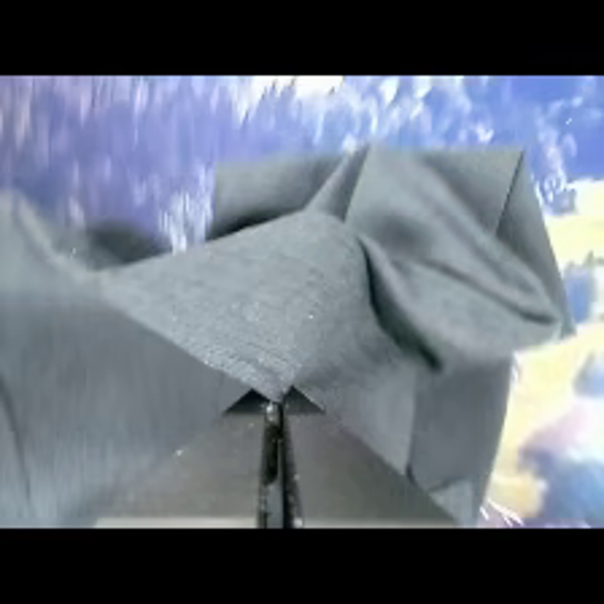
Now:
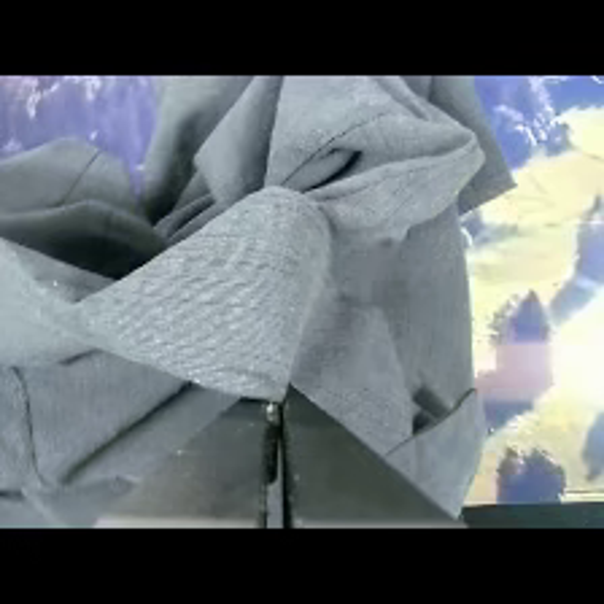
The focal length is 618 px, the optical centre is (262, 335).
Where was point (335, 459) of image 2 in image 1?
on the gripper
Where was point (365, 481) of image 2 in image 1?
on the gripper
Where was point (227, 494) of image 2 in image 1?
on the gripper
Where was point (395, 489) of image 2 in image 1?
on the gripper
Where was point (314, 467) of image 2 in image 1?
on the gripper
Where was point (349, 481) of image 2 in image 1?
on the gripper
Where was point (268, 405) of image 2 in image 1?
moved
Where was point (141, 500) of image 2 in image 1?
on the gripper
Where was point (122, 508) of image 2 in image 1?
on the gripper
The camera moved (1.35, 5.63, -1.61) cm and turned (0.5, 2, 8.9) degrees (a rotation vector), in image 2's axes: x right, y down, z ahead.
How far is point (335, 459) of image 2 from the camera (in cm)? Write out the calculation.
In image 1: it moves with the camera, so can't triangulate
Estimated depth ~ 11.8 cm
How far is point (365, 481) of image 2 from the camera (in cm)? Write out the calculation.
In image 1: it moves with the camera, so can't triangulate
Estimated depth ~ 10.9 cm
